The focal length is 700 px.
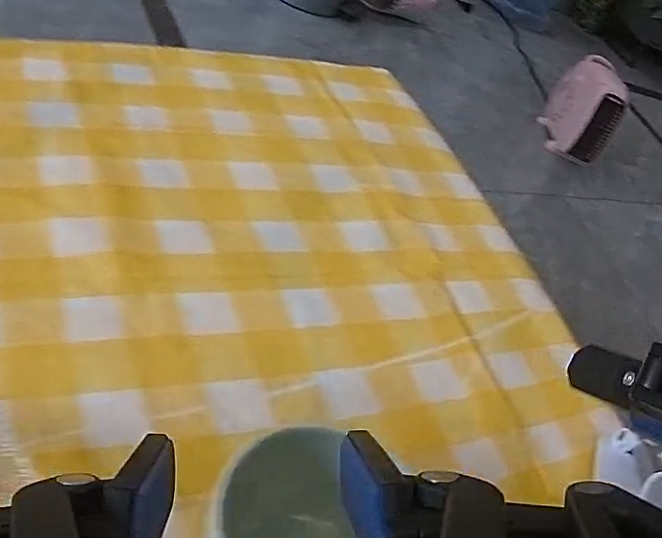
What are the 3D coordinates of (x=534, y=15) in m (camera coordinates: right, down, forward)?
(0.716, -0.870, 2.246)

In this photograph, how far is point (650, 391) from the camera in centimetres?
20.5

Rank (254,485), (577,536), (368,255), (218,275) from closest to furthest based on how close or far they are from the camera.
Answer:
(577,536) < (254,485) < (218,275) < (368,255)

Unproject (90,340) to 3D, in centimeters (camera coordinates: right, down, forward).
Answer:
(-12.1, 3.6, 33.8)

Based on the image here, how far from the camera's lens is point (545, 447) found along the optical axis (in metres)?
0.416

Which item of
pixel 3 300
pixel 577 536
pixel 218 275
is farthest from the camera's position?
pixel 218 275

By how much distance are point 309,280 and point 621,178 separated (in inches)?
61.88

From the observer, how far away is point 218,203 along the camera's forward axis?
0.442 metres

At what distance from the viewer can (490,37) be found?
2.039m

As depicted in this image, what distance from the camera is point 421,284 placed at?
470mm

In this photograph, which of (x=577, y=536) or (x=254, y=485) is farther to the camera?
(x=254, y=485)

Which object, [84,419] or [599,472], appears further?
[599,472]

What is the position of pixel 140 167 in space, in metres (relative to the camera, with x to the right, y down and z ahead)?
(-0.121, -0.065, 0.436)

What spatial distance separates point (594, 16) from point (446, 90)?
1.304 metres

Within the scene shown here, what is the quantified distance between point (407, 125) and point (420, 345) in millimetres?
246

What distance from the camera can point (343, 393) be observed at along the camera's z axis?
382mm

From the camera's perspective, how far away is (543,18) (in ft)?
7.389

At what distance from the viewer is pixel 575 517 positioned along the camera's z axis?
0.299 ft

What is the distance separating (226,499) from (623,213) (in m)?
1.580

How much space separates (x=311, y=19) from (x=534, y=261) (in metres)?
0.804

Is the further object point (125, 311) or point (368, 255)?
point (368, 255)

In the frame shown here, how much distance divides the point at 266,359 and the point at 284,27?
1.320m

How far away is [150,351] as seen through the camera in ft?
1.146
